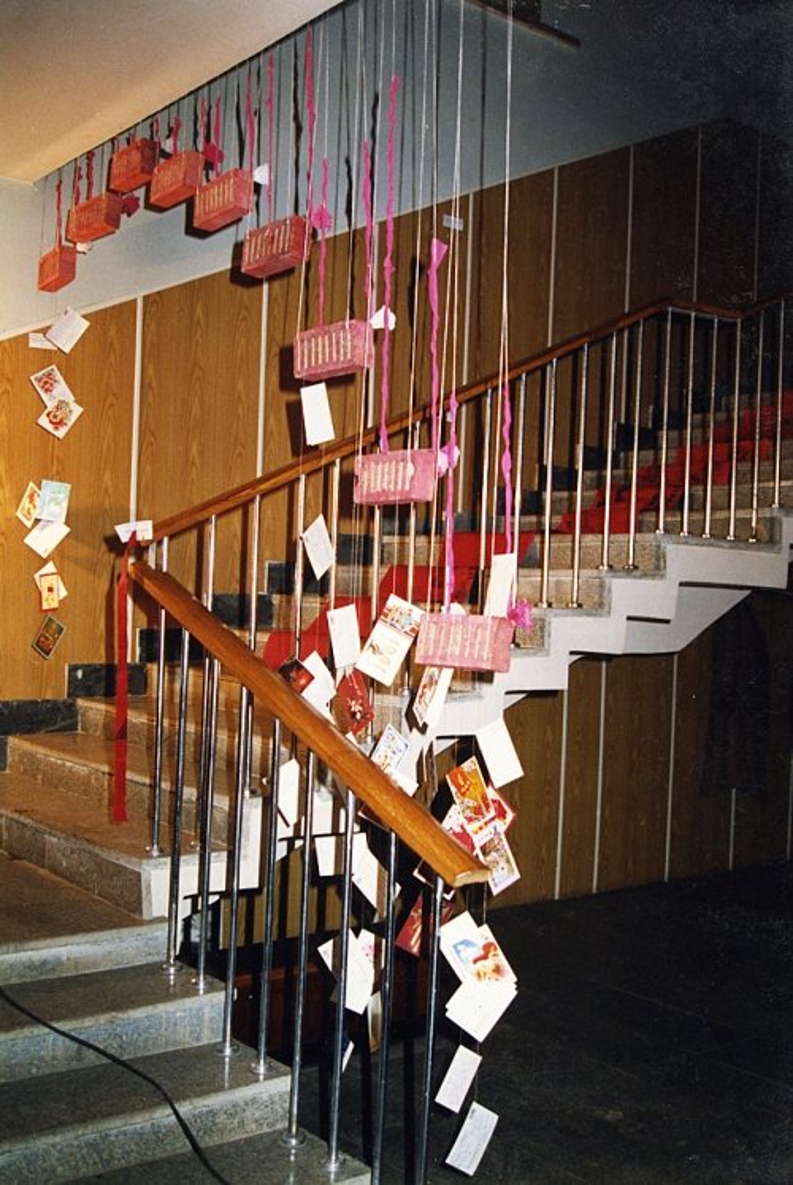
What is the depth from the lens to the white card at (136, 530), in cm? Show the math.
Edge pixels: (115, 532), (153, 528)
Physical size across the view ≈ 13.6 cm
Size in pixels = √((153 - 115)² + (532 - 528)²) = 38 px
Focal length ≈ 1130 px
Distance from the camera = focal length · physical size / size in pixels = 1130 · 13.6 / 38 = 404.4 cm
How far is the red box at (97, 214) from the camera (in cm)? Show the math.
Edge pixels: (65, 230), (121, 208)
Physical size across the view ≈ 21.2 cm
Size in pixels = √((121 - 65)² + (230 - 208)²) = 60 px
Distance from the camera = focal length · physical size / size in pixels = 1130 · 21.2 / 60 = 399.3 cm
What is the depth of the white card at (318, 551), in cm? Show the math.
Edge pixels: (321, 514), (317, 580)
Physical size across the view ≈ 20.0 cm
Size in pixels = √((321 - 317)² + (580 - 514)²) = 66 px
Distance from the camera = focal length · physical size / size in pixels = 1130 · 20.0 / 66 = 342.4 cm
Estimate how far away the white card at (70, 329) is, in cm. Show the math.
Edge pixels: (79, 314), (54, 347)
Physical size across the view ≈ 16.5 cm
Size in pixels = √((79 - 54)² + (347 - 314)²) = 41 px
Distance from the camera = focal length · physical size / size in pixels = 1130 · 16.5 / 41 = 454.8 cm
